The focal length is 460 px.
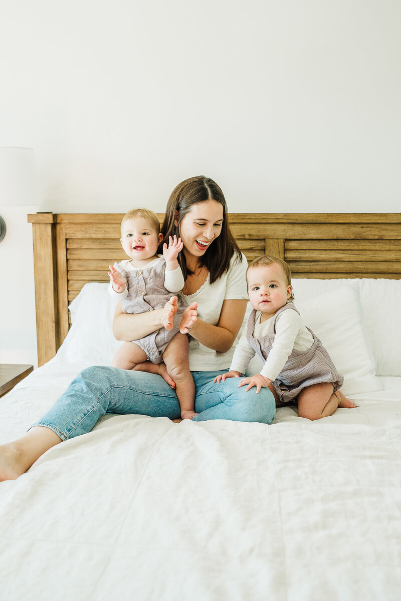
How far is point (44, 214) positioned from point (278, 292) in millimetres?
1326

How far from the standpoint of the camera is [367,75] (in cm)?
210

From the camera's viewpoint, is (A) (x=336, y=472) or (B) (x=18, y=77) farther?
(B) (x=18, y=77)

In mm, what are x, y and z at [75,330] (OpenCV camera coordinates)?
(-535, 128, 1968)

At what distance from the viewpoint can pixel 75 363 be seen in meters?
1.82

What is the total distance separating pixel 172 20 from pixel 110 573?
2.24m

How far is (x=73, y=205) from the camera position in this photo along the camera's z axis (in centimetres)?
231

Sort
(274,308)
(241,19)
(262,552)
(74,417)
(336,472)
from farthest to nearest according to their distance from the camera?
1. (241,19)
2. (274,308)
3. (74,417)
4. (336,472)
5. (262,552)

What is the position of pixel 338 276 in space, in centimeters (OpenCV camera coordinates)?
(65, -11, 214)

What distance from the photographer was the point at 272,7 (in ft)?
6.84

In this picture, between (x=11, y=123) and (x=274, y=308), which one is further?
(x=11, y=123)

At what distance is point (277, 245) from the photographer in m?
2.14

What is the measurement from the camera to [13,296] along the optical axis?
2375 mm

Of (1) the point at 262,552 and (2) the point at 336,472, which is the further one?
(2) the point at 336,472

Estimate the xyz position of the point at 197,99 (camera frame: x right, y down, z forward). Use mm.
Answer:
(-15, -953, 2174)

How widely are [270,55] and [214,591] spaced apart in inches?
85.1

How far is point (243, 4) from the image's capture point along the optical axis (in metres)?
2.09

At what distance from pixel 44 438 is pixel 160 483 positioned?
33cm

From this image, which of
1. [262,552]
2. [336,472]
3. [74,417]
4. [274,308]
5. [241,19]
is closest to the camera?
[262,552]

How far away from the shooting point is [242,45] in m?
2.12

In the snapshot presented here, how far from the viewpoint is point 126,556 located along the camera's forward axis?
698 millimetres

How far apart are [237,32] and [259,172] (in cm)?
64

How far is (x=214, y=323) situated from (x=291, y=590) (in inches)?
38.7
